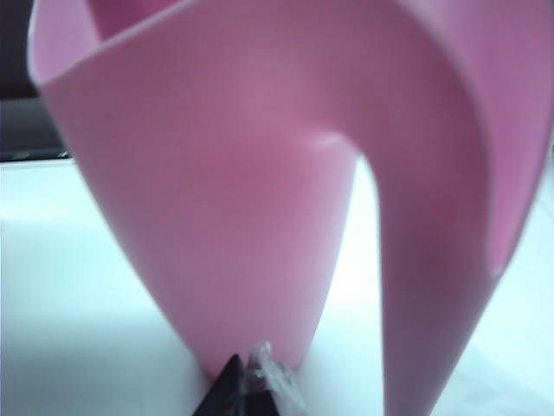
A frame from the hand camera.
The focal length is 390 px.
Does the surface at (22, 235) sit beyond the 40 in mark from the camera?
No

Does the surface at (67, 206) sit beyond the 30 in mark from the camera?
No

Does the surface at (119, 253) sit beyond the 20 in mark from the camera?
No

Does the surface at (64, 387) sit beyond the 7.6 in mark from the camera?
Yes

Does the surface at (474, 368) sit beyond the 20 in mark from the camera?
No

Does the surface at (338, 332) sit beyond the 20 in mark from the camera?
No

